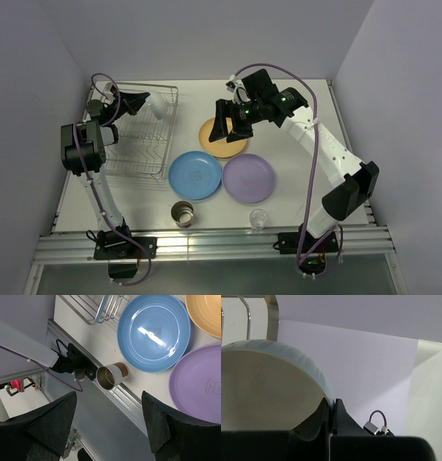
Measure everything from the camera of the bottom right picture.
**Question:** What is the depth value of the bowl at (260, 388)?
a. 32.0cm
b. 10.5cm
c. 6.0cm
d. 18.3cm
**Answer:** d. 18.3cm

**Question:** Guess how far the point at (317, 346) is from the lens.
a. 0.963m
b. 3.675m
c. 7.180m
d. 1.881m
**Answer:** a. 0.963m

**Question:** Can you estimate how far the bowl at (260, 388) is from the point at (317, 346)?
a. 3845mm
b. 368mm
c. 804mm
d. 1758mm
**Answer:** c. 804mm

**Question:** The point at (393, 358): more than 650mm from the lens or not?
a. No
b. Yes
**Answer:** b. Yes

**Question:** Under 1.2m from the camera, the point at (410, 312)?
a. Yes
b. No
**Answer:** a. Yes

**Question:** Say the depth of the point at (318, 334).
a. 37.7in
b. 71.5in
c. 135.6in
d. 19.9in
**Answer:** a. 37.7in

